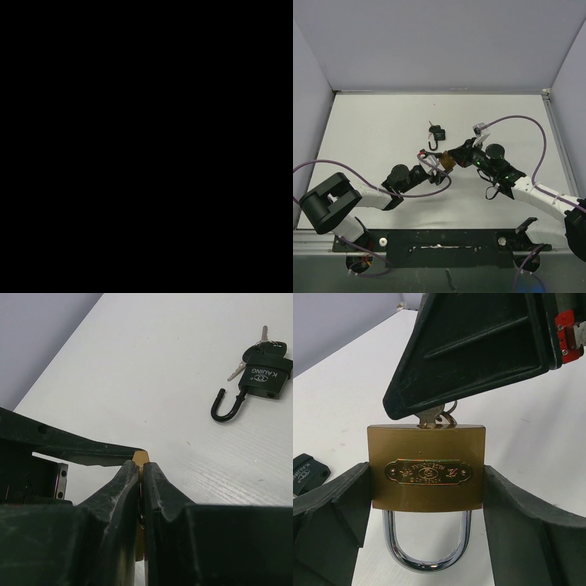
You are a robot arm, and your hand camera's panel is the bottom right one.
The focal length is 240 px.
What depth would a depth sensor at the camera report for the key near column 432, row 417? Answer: 13.7 cm
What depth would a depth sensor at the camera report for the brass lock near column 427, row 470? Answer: 13.1 cm
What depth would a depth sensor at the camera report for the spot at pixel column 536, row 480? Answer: 29.3 cm
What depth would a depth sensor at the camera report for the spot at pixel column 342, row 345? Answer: 65.2 cm
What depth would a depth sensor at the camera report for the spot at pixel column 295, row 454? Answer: 36.8 cm
